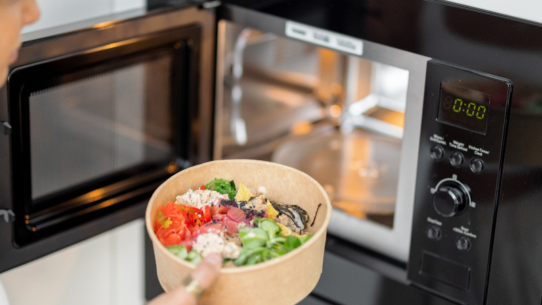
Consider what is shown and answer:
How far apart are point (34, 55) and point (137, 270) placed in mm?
541

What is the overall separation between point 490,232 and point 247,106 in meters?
0.55

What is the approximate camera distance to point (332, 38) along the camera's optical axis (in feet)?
3.38

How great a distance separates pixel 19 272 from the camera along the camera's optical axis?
120cm

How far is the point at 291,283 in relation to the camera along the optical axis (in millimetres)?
744

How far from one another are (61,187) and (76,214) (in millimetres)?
41

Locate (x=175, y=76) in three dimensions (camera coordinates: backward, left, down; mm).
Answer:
(-1128, 133, -106)

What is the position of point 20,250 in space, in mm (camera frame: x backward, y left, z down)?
(-993, 311, 122)

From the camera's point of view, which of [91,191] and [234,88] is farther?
[234,88]

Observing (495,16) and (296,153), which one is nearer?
(495,16)

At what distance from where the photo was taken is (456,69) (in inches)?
36.2

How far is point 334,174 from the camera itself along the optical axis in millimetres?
1324

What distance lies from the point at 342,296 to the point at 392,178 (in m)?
0.26

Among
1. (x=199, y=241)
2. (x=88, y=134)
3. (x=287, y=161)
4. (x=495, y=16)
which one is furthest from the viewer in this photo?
(x=287, y=161)

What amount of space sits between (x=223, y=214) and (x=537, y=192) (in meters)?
0.35

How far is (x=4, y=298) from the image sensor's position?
0.74 meters

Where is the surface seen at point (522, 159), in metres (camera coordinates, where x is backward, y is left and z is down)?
(-0.90, -0.27, 0.01)

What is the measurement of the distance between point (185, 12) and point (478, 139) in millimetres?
414

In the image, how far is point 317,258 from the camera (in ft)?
2.52

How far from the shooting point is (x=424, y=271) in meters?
1.02

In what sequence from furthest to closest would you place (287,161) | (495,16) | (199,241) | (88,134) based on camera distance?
(287,161), (88,134), (495,16), (199,241)

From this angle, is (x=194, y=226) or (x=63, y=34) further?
(x=63, y=34)

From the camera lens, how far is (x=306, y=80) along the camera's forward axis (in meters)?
1.47
